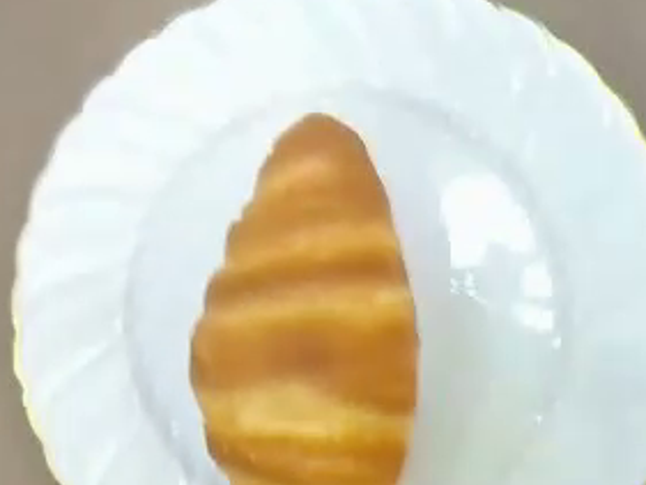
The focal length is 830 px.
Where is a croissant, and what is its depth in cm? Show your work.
Position in the image: (304, 352)
Edge pixels: (191, 357), (417, 357)
Size in pixels = 417 − 191 = 226 px
Physical size ≈ 6.5 cm
Distance from the camera = focal length × physical size / size in pixels = 830 × 6.5 / 226 = 23.9 cm
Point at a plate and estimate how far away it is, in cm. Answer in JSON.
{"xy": [598, 205], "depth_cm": 25.4}
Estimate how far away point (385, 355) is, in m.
0.231
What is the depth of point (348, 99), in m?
0.261
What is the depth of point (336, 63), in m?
0.258
